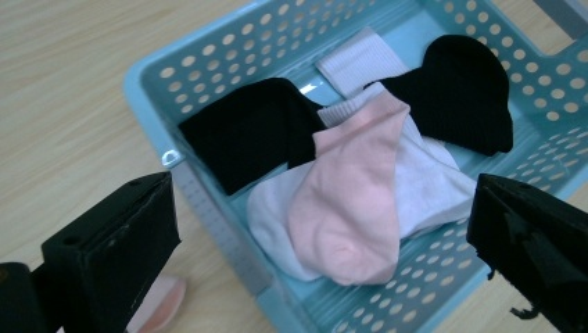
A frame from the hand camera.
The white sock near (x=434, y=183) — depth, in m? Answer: 0.220 m
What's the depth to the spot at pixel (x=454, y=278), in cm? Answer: 16.8 cm
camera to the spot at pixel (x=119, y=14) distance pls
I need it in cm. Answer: 27.3 cm
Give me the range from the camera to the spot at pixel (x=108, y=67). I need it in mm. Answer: 259 mm
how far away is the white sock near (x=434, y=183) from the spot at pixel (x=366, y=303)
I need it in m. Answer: 0.099 m
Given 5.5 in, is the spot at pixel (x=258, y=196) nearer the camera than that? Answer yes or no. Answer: no
